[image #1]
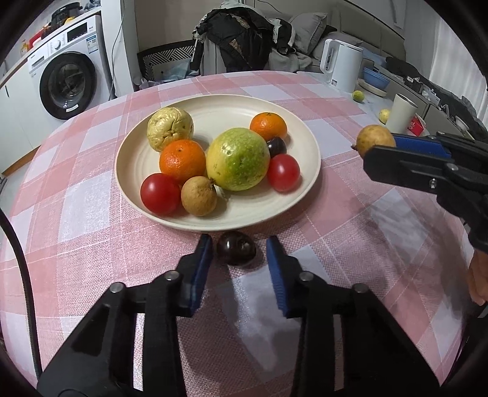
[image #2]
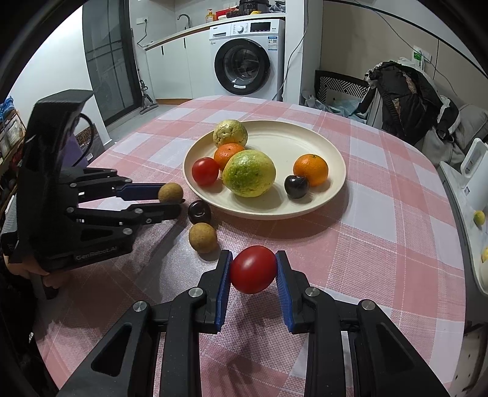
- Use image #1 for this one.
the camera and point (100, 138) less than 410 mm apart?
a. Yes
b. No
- a
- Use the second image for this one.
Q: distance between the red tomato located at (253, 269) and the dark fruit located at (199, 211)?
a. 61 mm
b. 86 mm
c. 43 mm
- b
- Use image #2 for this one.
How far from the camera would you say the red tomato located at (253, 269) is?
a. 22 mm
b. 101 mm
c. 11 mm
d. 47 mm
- b
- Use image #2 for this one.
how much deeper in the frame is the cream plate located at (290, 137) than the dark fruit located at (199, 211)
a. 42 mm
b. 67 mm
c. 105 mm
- c
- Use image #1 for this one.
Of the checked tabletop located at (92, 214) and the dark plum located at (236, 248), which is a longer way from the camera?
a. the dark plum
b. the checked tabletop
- b
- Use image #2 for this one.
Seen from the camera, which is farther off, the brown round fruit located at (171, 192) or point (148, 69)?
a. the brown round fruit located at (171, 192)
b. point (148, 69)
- b
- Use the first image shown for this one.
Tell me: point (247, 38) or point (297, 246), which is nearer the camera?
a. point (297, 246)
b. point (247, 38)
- a
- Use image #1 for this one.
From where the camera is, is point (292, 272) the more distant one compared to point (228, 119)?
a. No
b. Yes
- a
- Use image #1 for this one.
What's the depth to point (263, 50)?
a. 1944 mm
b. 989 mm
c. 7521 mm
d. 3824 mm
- b
